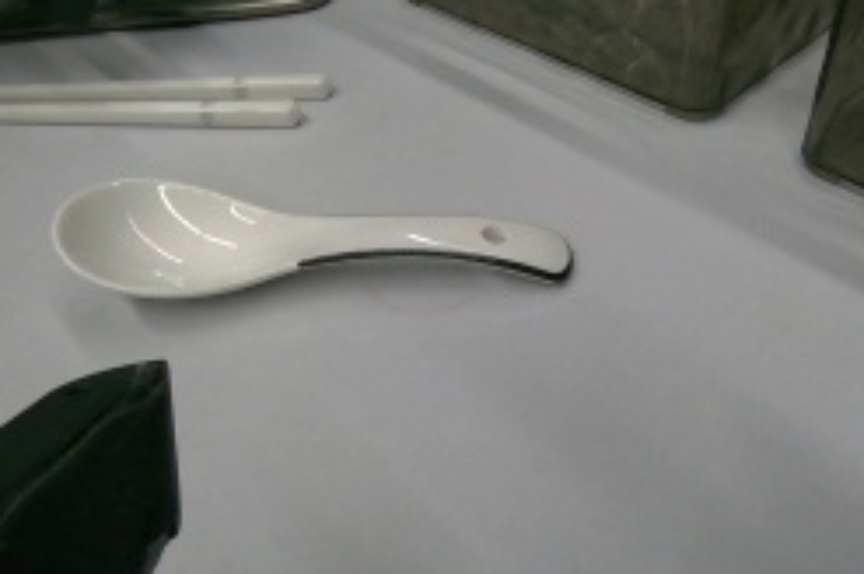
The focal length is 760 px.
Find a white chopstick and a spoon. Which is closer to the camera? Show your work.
White chopstick: at (155, 113), depth: about 26.8 cm
Spoon: at (155, 236), depth: about 20.8 cm
Compare the depths: 20.8 < 26.8
Answer: spoon
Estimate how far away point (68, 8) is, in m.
0.256
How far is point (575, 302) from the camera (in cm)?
18.6
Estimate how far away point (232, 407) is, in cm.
18.0
